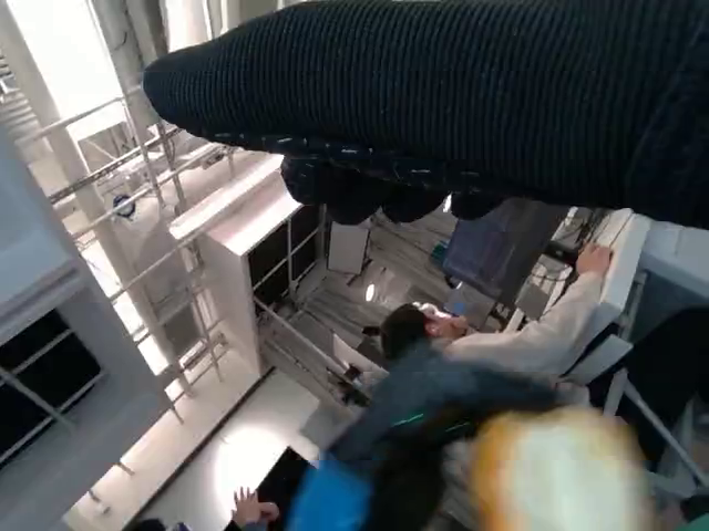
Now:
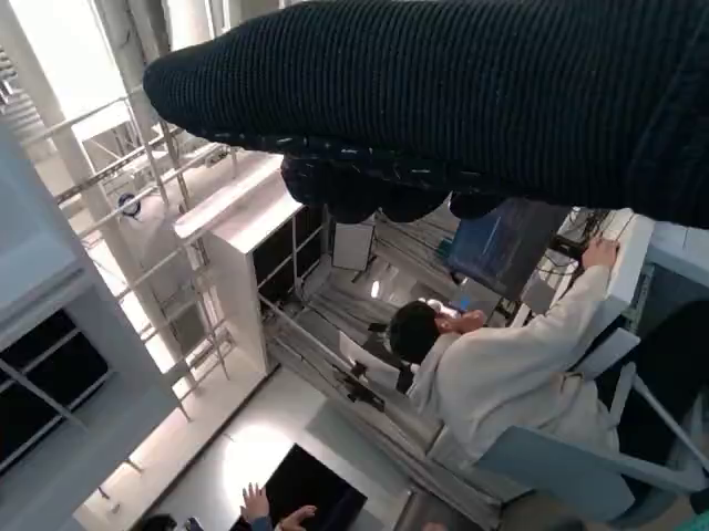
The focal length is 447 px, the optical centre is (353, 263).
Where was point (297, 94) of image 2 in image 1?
on the gripper
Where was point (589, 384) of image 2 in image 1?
[582, 390]
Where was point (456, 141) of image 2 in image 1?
on the gripper
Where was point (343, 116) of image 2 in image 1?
on the gripper
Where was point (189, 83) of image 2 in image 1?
on the gripper
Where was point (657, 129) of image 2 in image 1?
on the gripper
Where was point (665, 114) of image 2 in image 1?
on the gripper
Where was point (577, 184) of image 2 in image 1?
on the gripper
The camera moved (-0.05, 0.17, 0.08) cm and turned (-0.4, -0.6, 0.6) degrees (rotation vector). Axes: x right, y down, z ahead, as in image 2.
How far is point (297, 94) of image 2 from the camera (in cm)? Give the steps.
In image 1: it moves with the camera, so can't triangulate
Depth: about 7.0 cm
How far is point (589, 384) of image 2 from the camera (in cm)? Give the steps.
In image 1: (582, 390)
Lens distortion: small
With the camera's turn undone = (582, 390) rotated by (0.4, 0.6, -0.6) degrees = (589, 385)
Shift in y = 385 - 384 = 1 px, too small to triangulate
Depth: about 108.8 cm
